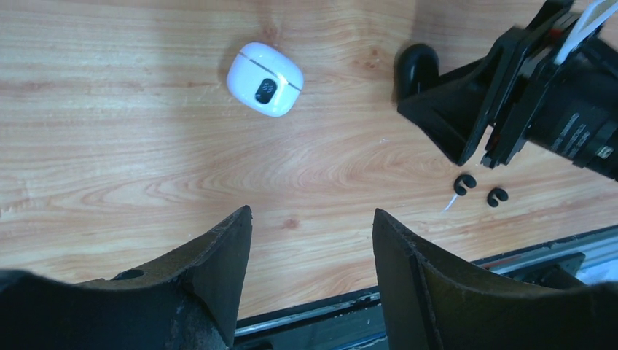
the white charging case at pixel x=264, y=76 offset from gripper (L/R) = 3.4 centimeters left
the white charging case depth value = 22.4 centimeters
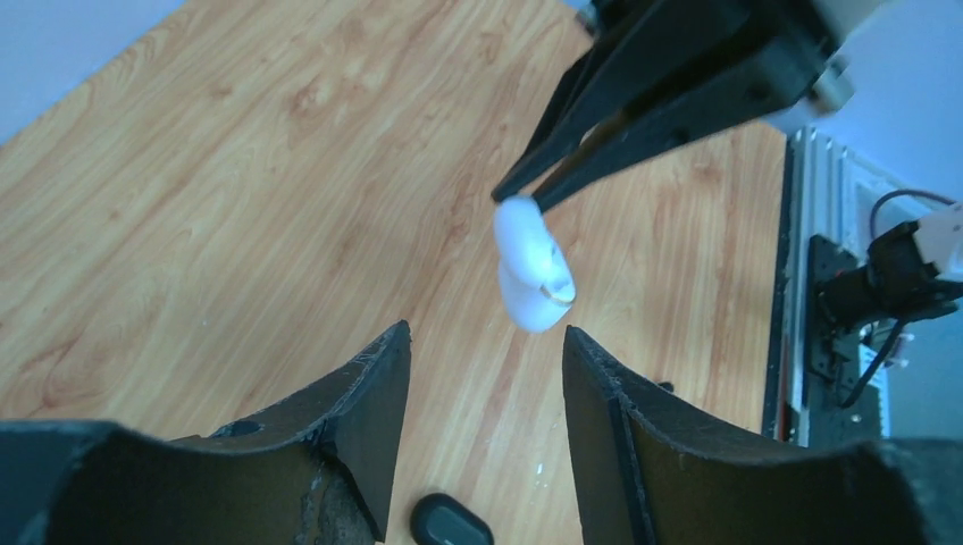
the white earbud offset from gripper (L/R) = 2.1 centimeters right
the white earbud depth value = 20.7 centimeters
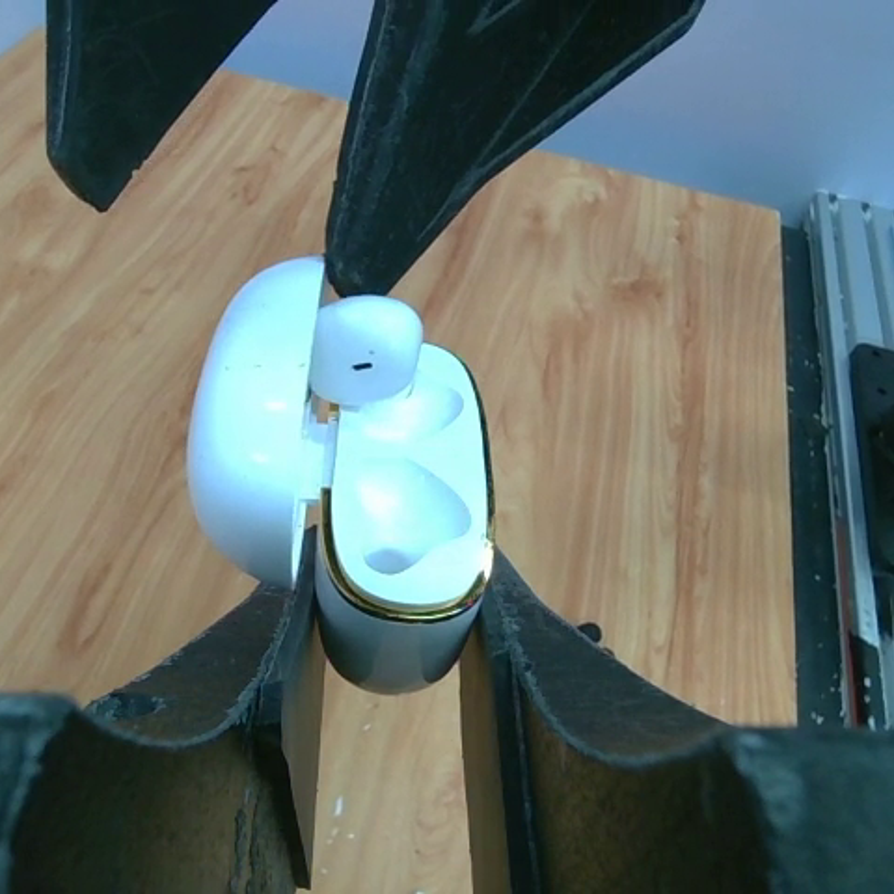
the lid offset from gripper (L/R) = 1.6 centimeters left
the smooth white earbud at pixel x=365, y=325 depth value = 10.7 centimeters
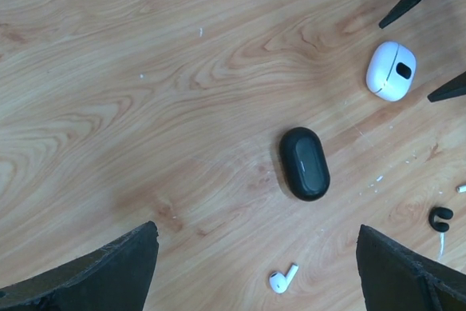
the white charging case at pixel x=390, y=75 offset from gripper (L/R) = 12.5 centimeters right
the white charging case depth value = 32.5 centimeters
